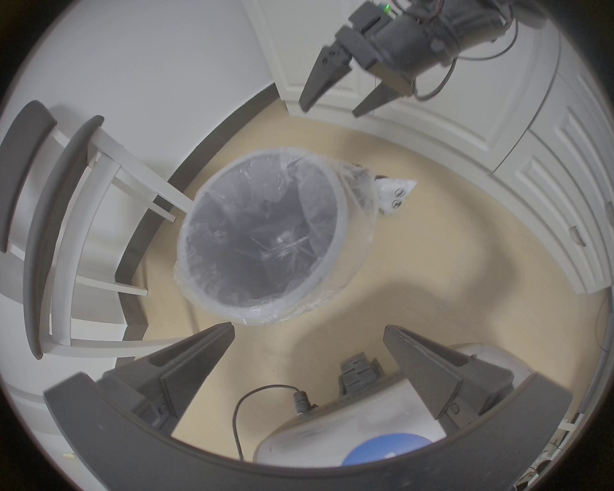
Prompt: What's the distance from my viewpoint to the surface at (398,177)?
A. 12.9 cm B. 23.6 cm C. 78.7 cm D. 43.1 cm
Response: D

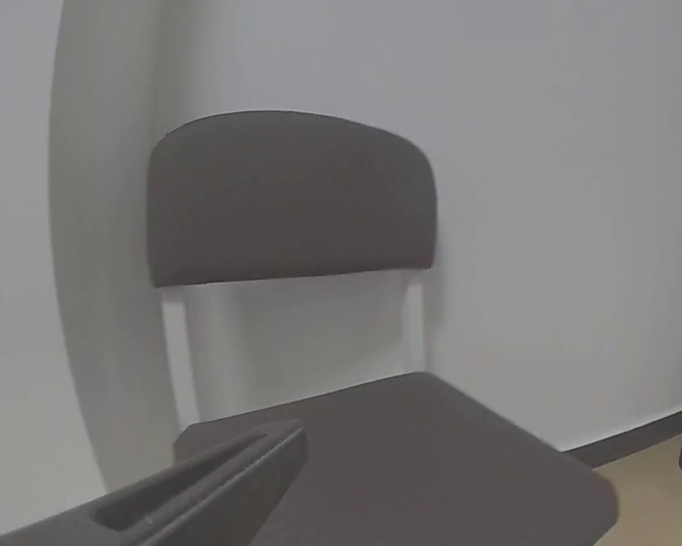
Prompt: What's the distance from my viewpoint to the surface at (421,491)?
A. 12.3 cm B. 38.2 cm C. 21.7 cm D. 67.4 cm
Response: B

